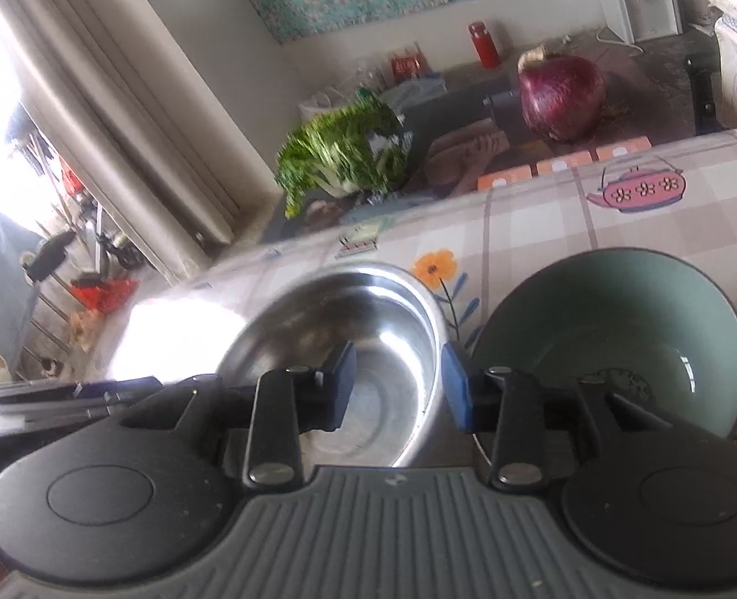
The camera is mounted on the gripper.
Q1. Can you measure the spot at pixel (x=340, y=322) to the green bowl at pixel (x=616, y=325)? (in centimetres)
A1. Around 16.6 centimeters, point to point.

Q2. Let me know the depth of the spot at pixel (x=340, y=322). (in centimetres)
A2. Looks like 27.2 centimeters.

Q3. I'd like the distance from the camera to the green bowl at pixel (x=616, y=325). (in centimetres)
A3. Roughly 17.2 centimeters from the viewpoint.

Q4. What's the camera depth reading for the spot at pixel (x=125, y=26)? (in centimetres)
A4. Maybe 113.2 centimeters.

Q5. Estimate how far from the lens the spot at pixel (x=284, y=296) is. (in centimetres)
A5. 28.1 centimeters, roughly.

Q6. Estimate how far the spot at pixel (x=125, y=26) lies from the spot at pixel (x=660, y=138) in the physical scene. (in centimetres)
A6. Estimated: 168.9 centimeters.

